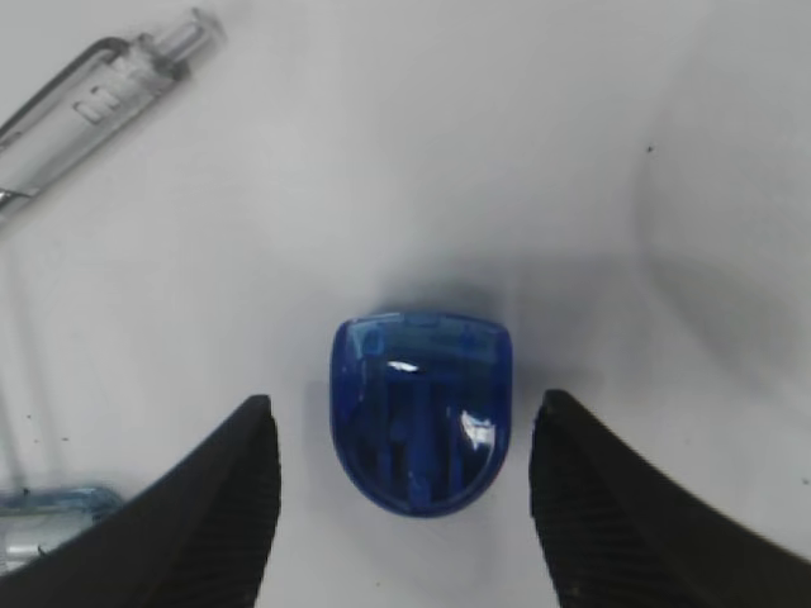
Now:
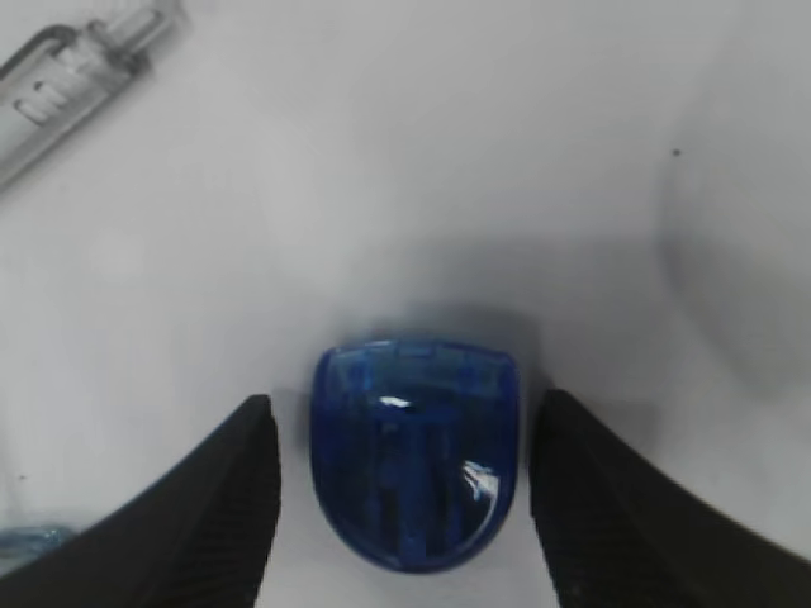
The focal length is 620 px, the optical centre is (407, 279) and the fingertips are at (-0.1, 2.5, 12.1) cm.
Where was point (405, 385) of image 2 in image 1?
[414, 351]
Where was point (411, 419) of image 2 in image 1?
[418, 381]
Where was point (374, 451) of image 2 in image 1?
[385, 409]
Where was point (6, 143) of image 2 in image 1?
[63, 140]
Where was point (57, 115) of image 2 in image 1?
[109, 116]
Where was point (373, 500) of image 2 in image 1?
[384, 453]
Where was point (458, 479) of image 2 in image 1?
[459, 433]
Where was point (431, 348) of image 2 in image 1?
[436, 319]
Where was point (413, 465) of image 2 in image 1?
[420, 421]
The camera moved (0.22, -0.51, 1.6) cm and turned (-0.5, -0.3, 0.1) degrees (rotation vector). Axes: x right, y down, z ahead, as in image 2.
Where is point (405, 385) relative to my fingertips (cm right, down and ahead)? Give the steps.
Same point in image 1: (414, 351)
Lens distortion: small
Without the rotation = (414, 351) rotated by (0.5, 0.3, -0.1) degrees = (417, 346)
Shift in y = 346 - 385 = -39 px
Pixels from centre = 346 - 279 = 67 px
Depth = (focal length * move down - pixels from centre * move ahead) / shift = (620 * (-0.51) - 67 * 1.6) / (-39) = (-316.2 - 107.2) / (-39) = -423.4 / (-39) = 10.9 cm
Right of the camera = (x - centre x) * depth / focal length = (405 - 407) * 10.9 / 620 = 0.0 cm
Down from the camera = (y - centre y) * depth / focal length = (385 - 279) * 10.9 / 620 = 1.9 cm
From the fingertips = (right, down, depth) - fingertips = (0.0, 1.9, 10.9) - (-0.1, 2.5, 12.1) = (0.1, -0.6, -1.2) cm
Would the fingertips close on that exact spot? maybe
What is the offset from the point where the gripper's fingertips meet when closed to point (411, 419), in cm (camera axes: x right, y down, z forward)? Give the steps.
Same point in image 1: (418, 381)
Lens distortion: small
Without the rotation = (418, 381) rotated by (0.5, 0.3, -0.1) degrees = (421, 375)
Shift in y = 375 - 419 = -44 px
Pixels from centre = 375 - 279 = 96 px
Depth = (focal length * move down - pixels from centre * move ahead) / shift = (620 * (-0.51) - 96 * 1.6) / (-44) = (-316.2 - 153.6) / (-44) = -469.8 / (-44) = 10.7 cm
Right of the camera = (x - centre x) * depth / focal length = (411 - 407) * 10.7 / 620 = 0.1 cm
Down from the camera = (y - centre y) * depth / focal length = (419 - 279) * 10.7 / 620 = 2.4 cm
From the fingertips = (right, down, depth) - fingertips = (0.1, 2.4, 10.7) - (-0.1, 2.5, 12.1) = (0.2, -0.1, -1.4) cm
Would the fingertips close on that exact spot? yes
